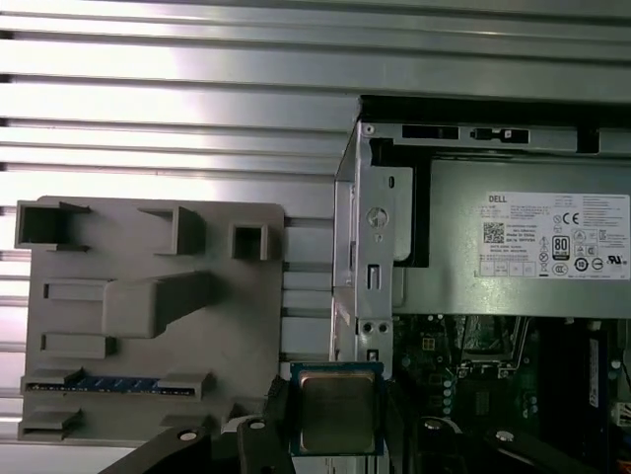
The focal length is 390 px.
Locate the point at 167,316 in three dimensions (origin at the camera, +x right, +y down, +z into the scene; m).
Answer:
(-0.086, 0.043, 0.224)

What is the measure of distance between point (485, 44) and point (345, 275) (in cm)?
25.0

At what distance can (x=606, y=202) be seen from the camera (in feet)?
0.634

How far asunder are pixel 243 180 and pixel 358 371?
0.239 m

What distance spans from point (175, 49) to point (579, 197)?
0.340 metres

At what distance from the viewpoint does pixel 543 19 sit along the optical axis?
0.360 metres

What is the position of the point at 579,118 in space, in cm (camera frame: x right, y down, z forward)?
(12.4, -5.8, 18.2)

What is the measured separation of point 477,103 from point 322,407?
0.148 meters

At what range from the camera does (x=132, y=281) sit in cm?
20.2

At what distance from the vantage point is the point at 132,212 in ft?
1.114

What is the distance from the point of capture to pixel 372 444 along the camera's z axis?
0.147 m

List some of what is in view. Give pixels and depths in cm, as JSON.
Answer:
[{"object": "cpu", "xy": [336, 411], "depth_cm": 14.8}, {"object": "fixture plate", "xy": [149, 307], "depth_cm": 19.9}]

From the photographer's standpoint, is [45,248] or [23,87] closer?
[45,248]

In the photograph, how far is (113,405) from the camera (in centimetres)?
33.3

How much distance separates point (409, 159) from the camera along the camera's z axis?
18.1 centimetres

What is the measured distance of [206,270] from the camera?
33.9 centimetres

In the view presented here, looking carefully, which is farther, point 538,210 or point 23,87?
point 23,87

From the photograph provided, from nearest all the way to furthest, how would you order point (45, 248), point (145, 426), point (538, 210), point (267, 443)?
point (267, 443) → point (538, 210) → point (45, 248) → point (145, 426)
